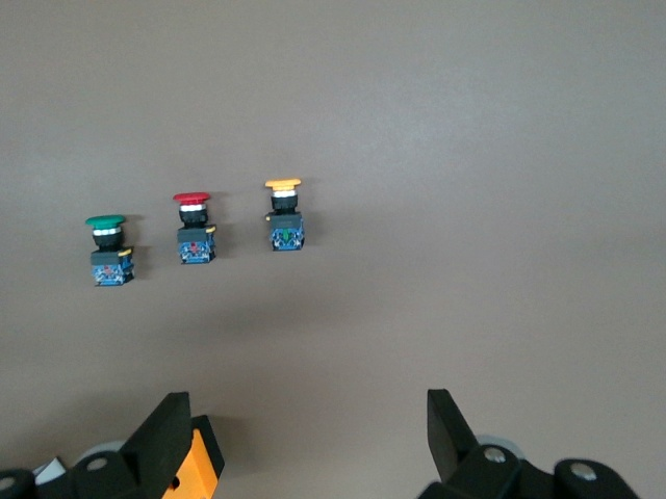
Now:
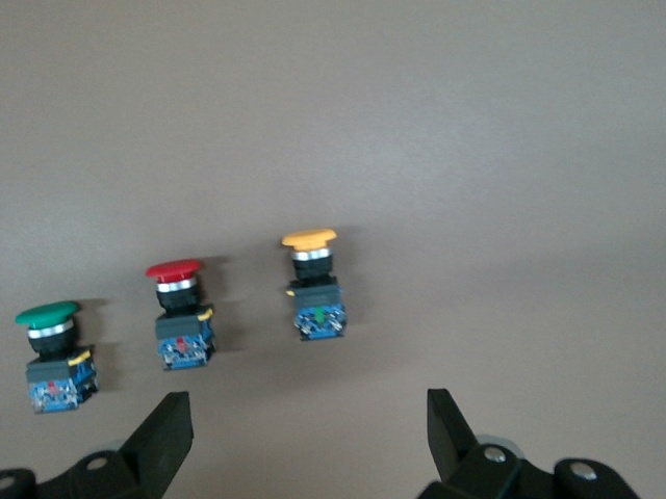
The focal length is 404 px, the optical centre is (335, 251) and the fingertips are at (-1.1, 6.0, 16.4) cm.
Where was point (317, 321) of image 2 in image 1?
[284, 239]
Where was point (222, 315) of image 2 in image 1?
[221, 232]
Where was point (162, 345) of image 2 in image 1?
[181, 247]
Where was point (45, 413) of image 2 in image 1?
[101, 286]
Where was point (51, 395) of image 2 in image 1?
[106, 274]
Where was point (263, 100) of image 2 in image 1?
[260, 85]
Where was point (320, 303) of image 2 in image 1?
[287, 226]
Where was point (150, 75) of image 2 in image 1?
[181, 61]
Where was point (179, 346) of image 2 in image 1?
[192, 248]
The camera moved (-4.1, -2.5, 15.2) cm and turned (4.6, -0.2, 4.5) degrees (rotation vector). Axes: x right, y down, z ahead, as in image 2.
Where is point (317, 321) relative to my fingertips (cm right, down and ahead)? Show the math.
In image 1: (284, 239)
Lens distortion: small
Without the rotation = (284, 239) rotated by (-4.6, 0.2, -4.5) degrees = (286, 275)
Disparity in y = 275 − 321 = -46 px
Pixels from centre = 275 − 251 = 24 px
Depth = (focal length × move down − pixels from centre × move ahead) ÷ disparity = (404 × (-2.5) − 24 × 15.2) ÷ (-46) = (-1010 − 364.8) ÷ (-46) = -1374.8 ÷ (-46) = 29.9 cm
Right of the camera = (x − centre x) × depth ÷ focal length = (317 − 335) × 29.9 ÷ 404 = -1.3 cm
Down from the camera = (y − centre y) × depth ÷ focal length = (321 − 251) × 29.9 ÷ 404 = 5.2 cm
Offset = (right, down, depth) − fingertips = (-1.3, 5.2, 29.9) − (-1.1, 6.0, 16.4) = (-0.2, -0.8, 13.5) cm
Between the fingers? no
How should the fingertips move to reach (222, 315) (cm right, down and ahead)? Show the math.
In image 1: (221, 232)
Lens distortion: small
Without the rotation = (221, 232) rotated by (-4.6, 0.2, -4.5) degrees = (223, 273)
Disparity in y = 273 − 315 = -42 px
Pixels from centre = 273 − 251 = 22 px
Depth = (focal length × move down − pixels from centre × move ahead) ÷ disparity = (404 × (-2.5) − 22 × 15.2) ÷ (-42) = (-1010 − 334.4) ÷ (-42) = -1344.4 ÷ (-42) = 32.0 cm
Right of the camera = (x − centre x) × depth ÷ focal length = (222 − 335) × 32.0 ÷ 404 = -9.0 cm
Down from the camera = (y − centre y) × depth ÷ focal length = (315 − 251) × 32.0 ÷ 404 = 5.1 cm
Offset = (right, down, depth) − fingertips = (-9.0, 5.1, 32.0) − (-1.1, 6.0, 16.4) = (-7.9, -0.9, 15.6) cm
Between the fingers? no
